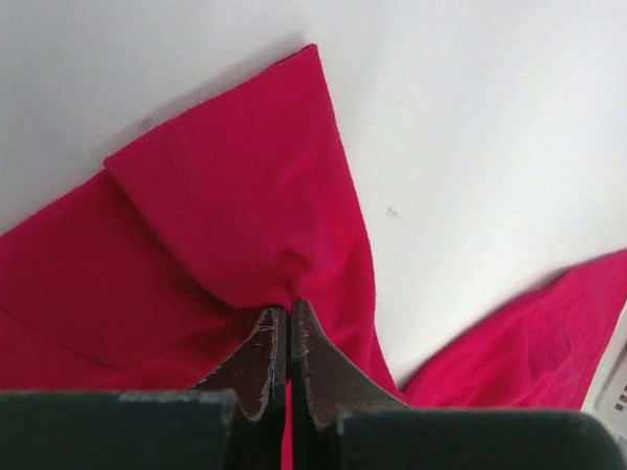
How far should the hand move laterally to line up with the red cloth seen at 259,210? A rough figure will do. left by 9 millimeters
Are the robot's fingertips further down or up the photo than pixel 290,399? up
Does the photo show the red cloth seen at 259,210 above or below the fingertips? above
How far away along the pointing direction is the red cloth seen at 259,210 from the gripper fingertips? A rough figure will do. approx. 18 millimeters
